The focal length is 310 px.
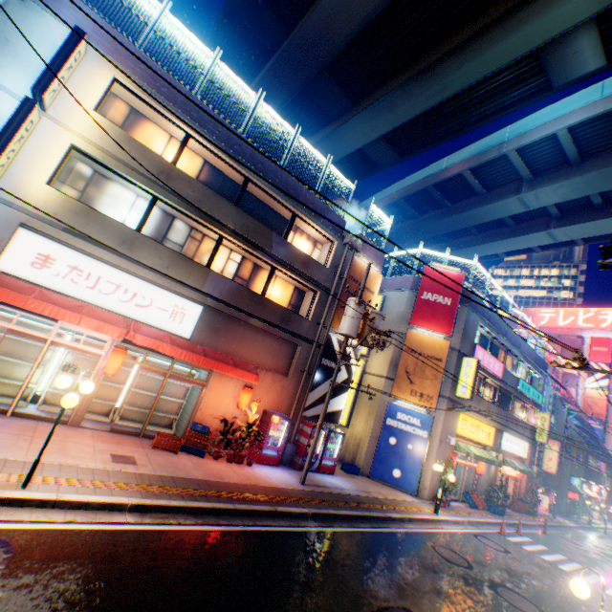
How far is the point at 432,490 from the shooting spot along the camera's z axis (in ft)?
57.0

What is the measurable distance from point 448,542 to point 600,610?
7734 millimetres

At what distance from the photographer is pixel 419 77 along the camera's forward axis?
19.8 metres

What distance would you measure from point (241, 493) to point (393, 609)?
15.6 feet

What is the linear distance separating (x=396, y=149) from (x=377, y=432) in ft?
79.6

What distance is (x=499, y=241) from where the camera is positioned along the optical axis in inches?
1201

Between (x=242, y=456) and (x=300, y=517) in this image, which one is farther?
(x=242, y=456)

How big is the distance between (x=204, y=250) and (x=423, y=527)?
15045 mm

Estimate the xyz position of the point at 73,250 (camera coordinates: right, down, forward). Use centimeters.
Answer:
(-765, -184, 1005)

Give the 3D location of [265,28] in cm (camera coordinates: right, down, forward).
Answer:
(-284, -1939, 2136)

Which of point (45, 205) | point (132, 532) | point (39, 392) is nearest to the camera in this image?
point (132, 532)

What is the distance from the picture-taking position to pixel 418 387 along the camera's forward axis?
1842 centimetres

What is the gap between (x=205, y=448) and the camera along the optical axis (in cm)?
1137

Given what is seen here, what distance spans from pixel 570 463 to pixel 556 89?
3607 cm

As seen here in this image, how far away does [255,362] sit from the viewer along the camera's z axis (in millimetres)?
14047

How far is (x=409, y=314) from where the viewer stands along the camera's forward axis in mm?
19953

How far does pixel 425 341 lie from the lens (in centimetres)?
1914

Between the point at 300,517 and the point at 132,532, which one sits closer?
the point at 132,532

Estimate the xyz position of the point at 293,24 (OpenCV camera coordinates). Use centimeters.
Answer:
(-88, -1917, 2083)

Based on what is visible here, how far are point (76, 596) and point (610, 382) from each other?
68855 mm

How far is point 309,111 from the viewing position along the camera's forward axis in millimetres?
26938

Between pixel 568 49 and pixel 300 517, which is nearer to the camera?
pixel 300 517

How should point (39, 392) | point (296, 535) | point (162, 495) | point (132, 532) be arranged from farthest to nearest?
point (39, 392)
point (296, 535)
point (162, 495)
point (132, 532)
